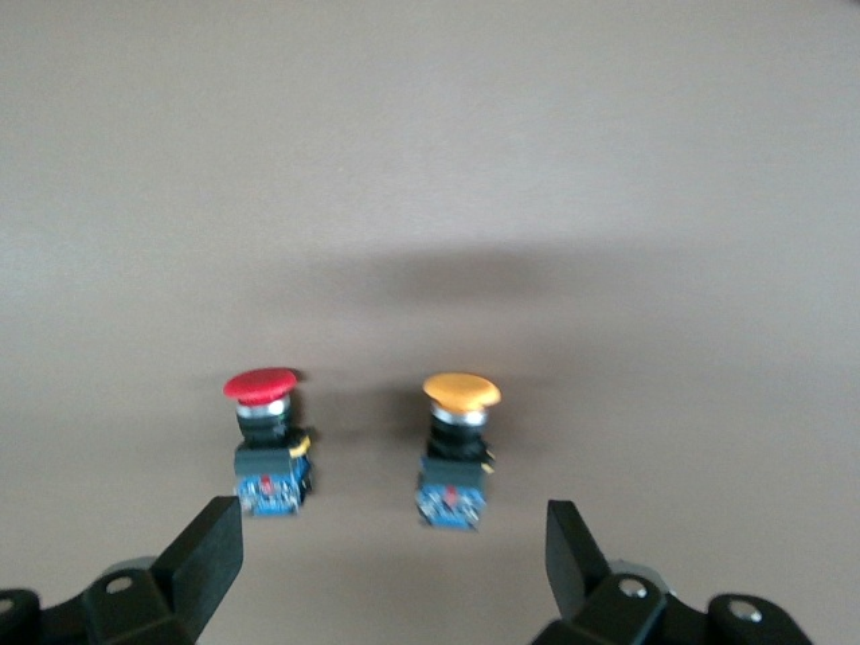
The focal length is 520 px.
Prompt: From where this photo was taken, how far away is the red cap?
Response: 28.0 centimetres

Prompt: What does the red cap measure lengthwise?
Response: 3.8 centimetres

